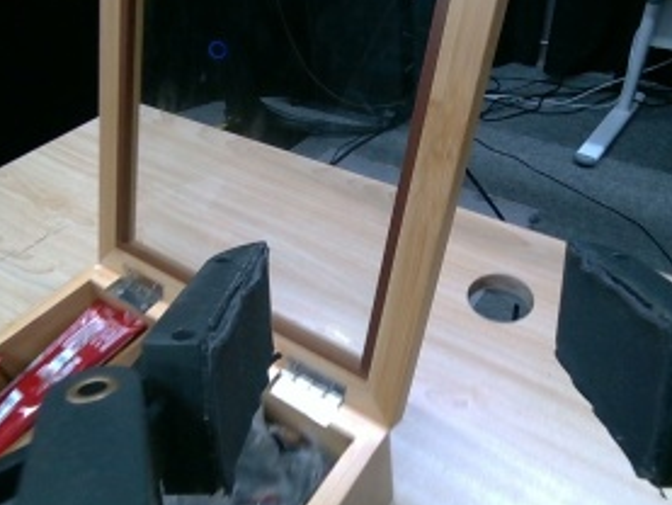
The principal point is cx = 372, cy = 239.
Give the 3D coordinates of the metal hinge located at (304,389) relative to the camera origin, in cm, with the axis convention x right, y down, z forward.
(-3.5, 7.6, 26.7)
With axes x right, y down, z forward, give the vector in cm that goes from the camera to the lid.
(-8.0, -5.8, 28.3)
